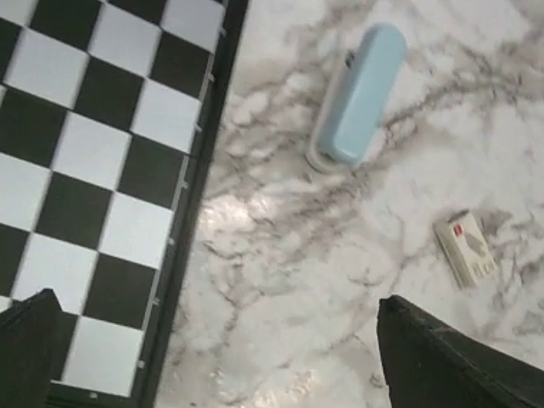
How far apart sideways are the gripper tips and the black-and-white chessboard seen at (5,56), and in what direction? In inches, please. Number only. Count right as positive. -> -4.7
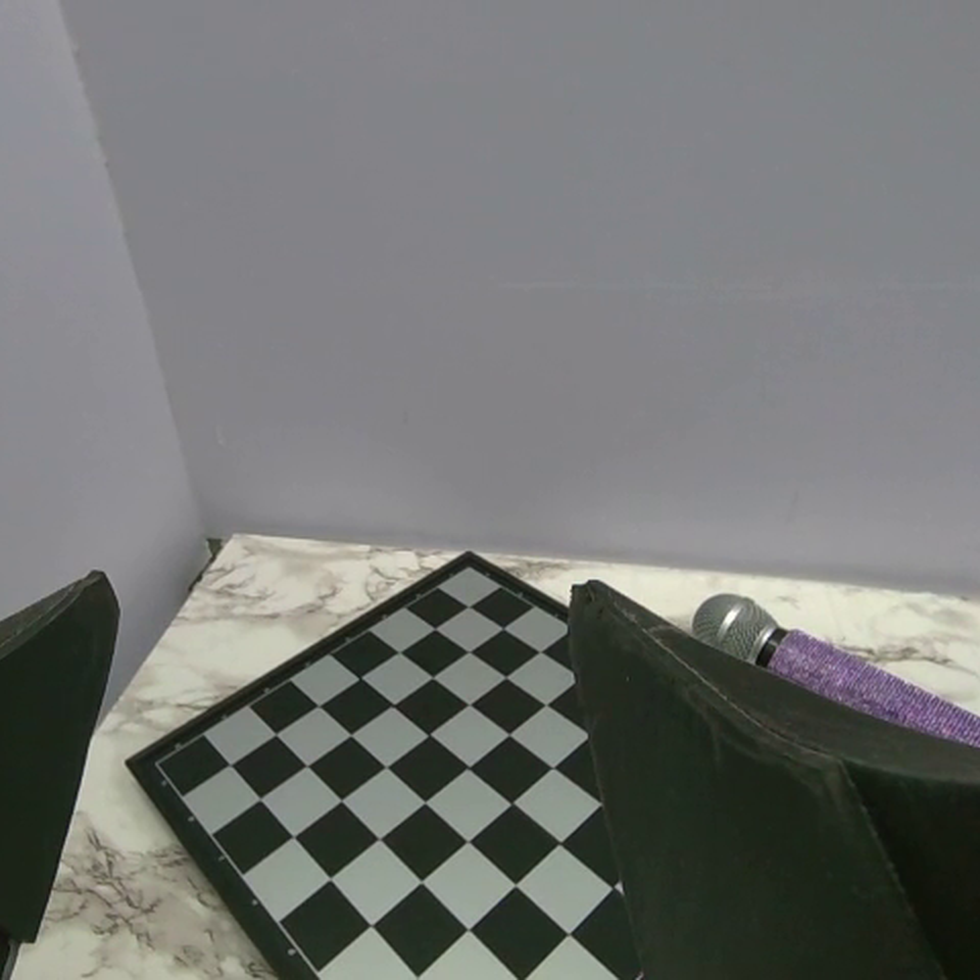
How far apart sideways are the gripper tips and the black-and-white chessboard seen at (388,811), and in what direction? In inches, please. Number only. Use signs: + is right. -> +0.6
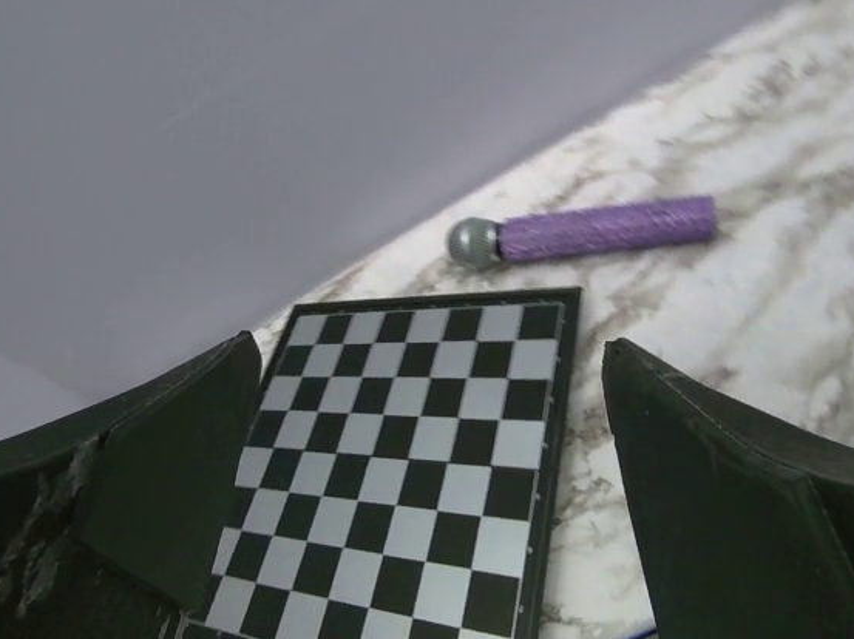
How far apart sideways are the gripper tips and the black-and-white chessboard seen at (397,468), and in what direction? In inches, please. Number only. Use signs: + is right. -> -1.5
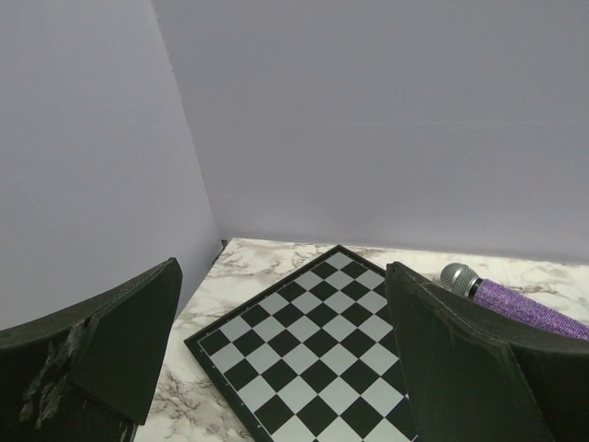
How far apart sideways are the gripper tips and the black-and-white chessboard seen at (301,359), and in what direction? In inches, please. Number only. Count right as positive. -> +0.5
